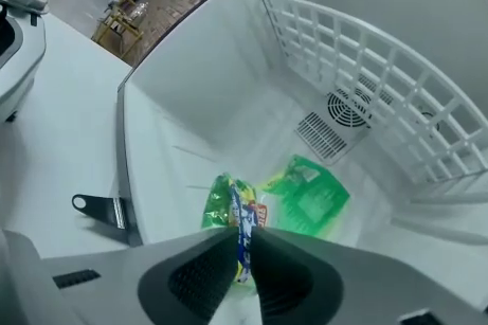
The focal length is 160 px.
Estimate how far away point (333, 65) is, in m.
0.197
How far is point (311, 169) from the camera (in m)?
0.207
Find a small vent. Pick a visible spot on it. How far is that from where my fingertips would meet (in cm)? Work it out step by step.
Where the fingertips would meet: pixel (237, 219), depth ≈ 10.7 cm
Small vent: pixel (314, 131), depth ≈ 26.4 cm
Forward = object depth − fingertip depth = 26.4 − 10.7 = 15.7 cm
Right of the fingertips ≈ 12.4 cm
Down from the fingertips ≈ -7.6 cm
Distance = √(forward² + right² + down²) = √(15.7² + 12.4² + (-7.6)²) = 21.4 cm
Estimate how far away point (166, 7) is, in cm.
124.5
